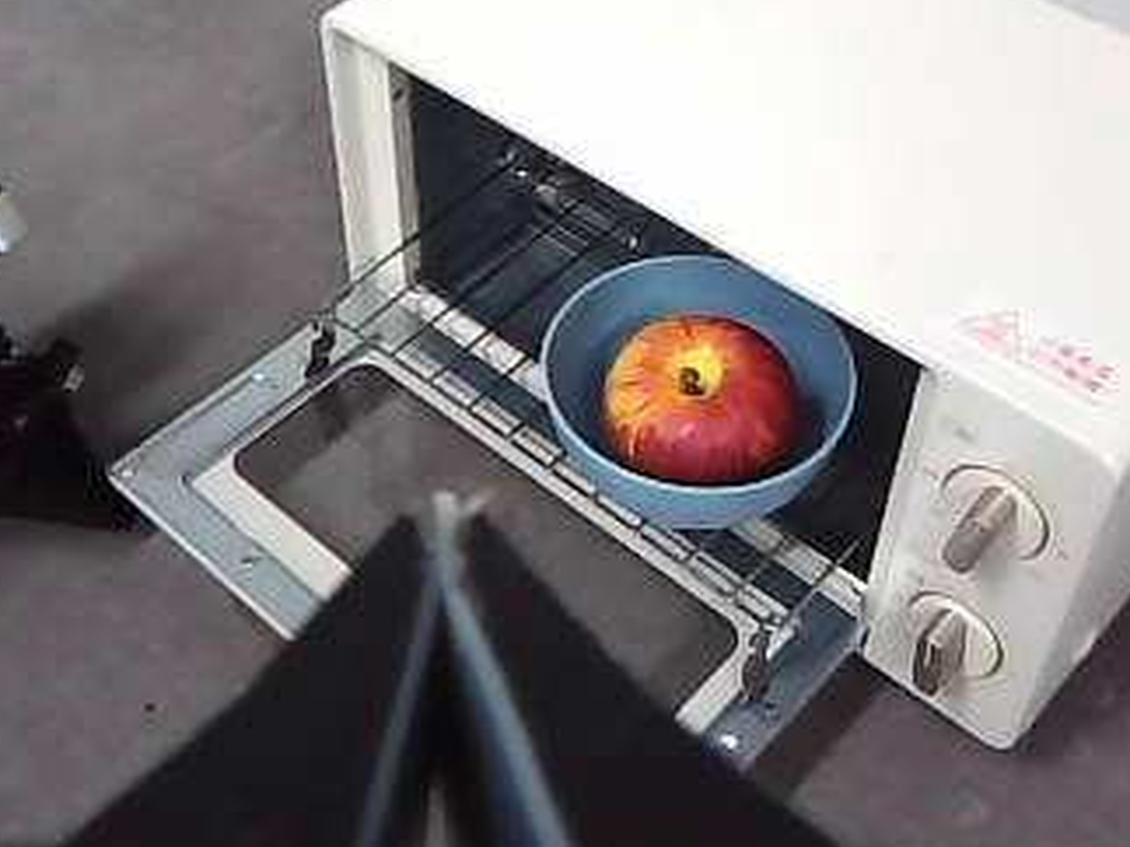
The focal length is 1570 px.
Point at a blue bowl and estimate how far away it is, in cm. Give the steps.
Location: (648, 288)
Edge pixels: (558, 319), (824, 460)
Size in the image = √((824 − 558)² + (460 − 319)²) = 301 px
Physical size ≈ 11.5 cm
Distance = focal length × physical size / size in the image = 1570 × 11.5 / 301 = 60.0 cm
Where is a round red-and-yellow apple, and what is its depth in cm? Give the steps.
Location: (694, 400)
Edge pixels: (603, 399), (799, 399)
Size in the image = 799 − 603 = 196 px
Physical size ≈ 7.2 cm
Distance = focal length × physical size / size in the image = 1570 × 7.2 / 196 = 57.7 cm
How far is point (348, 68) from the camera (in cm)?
66.7
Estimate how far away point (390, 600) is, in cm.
11.0
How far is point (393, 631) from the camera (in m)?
0.105
